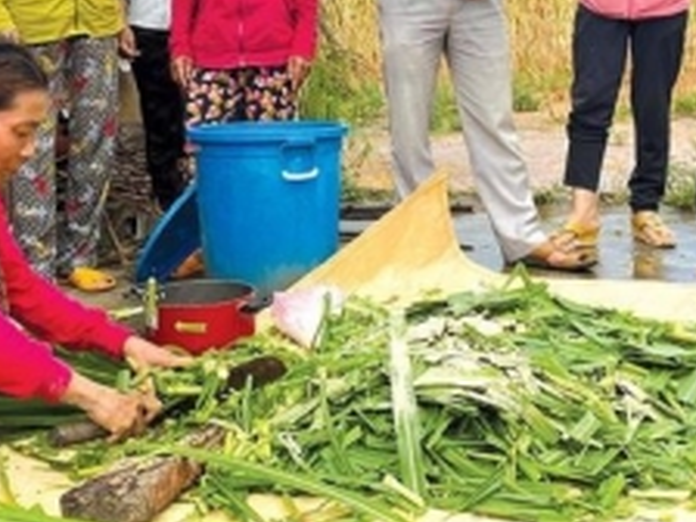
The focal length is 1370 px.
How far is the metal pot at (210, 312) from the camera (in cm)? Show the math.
Edge pixels: (148, 325), (255, 325)
Physical span ≈ 25.3 cm
Apparent span = 255 − 148 = 107 px
Distance = focal length × physical span ÷ apparent span = 1370 × 25.3 ÷ 107 = 323.9 cm
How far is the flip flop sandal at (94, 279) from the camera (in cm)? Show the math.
Edge pixels: (66, 278), (116, 281)
Physical span ≈ 16.0 cm
Apparent span = √((116 − 66)² + (281 − 278)²) = 50 px
Distance = focal length × physical span ÷ apparent span = 1370 × 16.0 ÷ 50 = 438.4 cm
